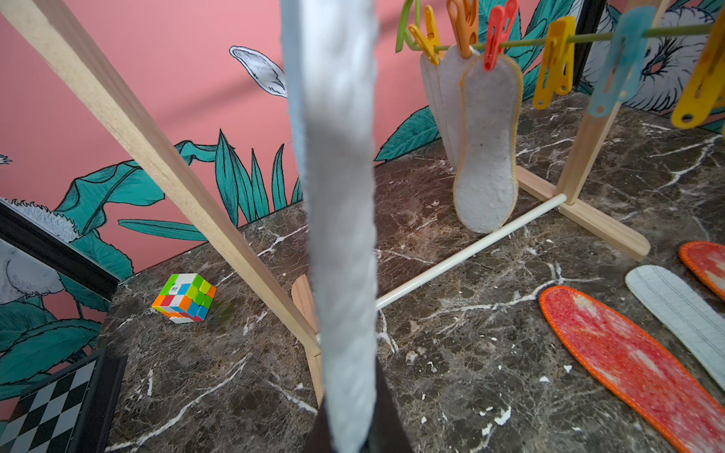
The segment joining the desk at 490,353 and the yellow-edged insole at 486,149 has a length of 22.0 centimeters.
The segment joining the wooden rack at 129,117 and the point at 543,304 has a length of 40.9 centimeters.
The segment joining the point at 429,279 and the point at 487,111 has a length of 20.6 centimeters.
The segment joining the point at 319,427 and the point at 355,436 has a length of 0.9 centimeters.
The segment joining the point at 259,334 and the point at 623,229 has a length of 52.6 centimeters.
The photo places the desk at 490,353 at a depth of 29.2 centimeters.
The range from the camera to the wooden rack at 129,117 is 12.9 centimeters.
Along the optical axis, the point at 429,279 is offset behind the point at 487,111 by 8.6 centimeters.
